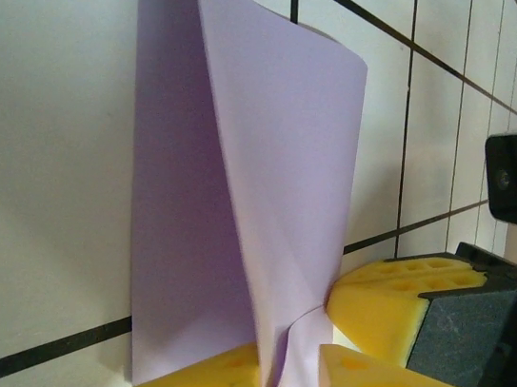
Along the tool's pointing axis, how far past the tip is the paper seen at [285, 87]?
5.8 centimetres
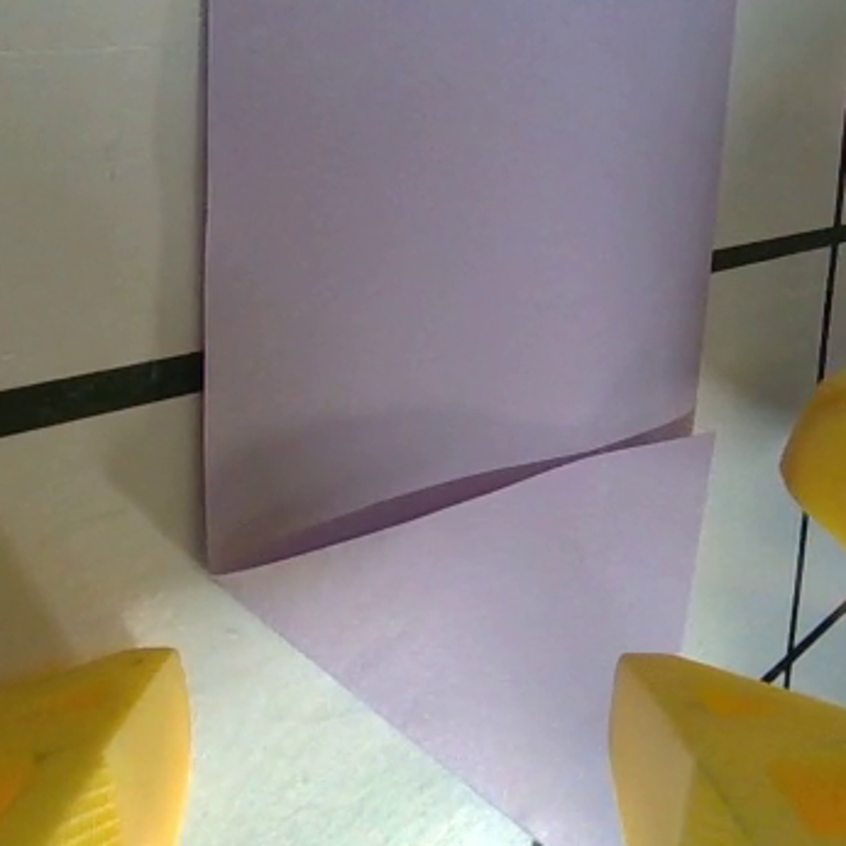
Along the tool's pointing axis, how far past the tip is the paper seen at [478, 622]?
3.4 centimetres
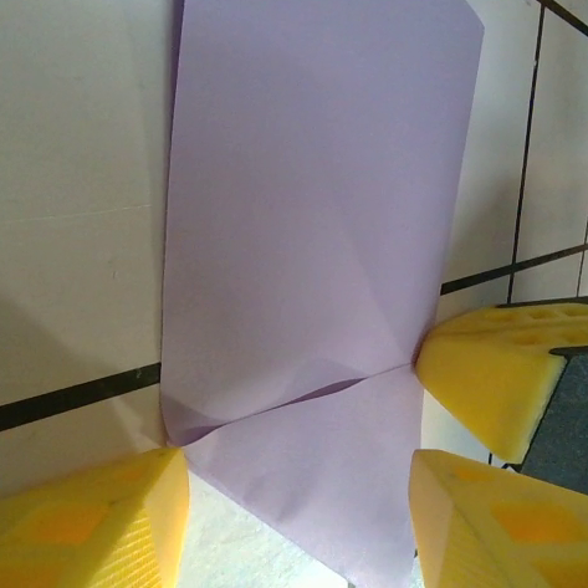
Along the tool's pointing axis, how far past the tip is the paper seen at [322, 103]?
4.6 centimetres
